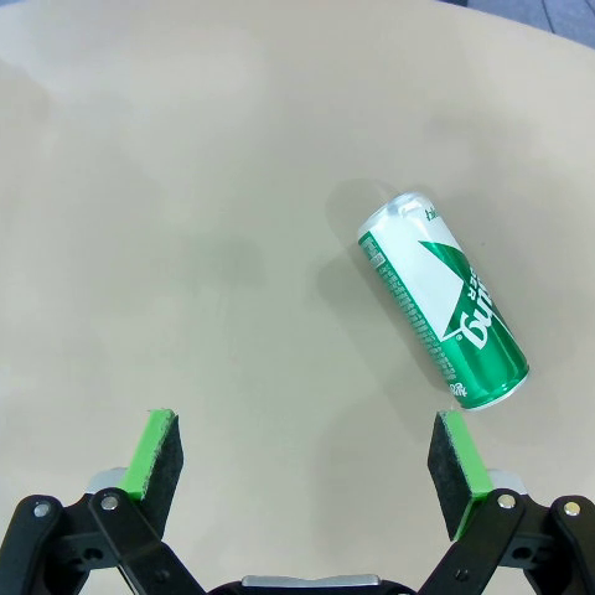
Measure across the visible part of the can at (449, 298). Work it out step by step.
Physical size ≈ 4.9 cm
Opposite edges: (410, 322), (480, 279)
Apparent size = √((480 − 410)² + (322 − 279)²) = 82 px
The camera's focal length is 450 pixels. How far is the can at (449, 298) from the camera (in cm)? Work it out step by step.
Depth = focal length × physical size / apparent size = 450 × 4.9 / 82 = 26.9 cm
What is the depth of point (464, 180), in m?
0.302
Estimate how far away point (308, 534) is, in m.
0.297
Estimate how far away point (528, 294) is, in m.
0.298
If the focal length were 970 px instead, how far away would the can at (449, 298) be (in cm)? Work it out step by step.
Depth = focal length × physical size / apparent size = 970 × 4.9 / 82 = 58.0 cm
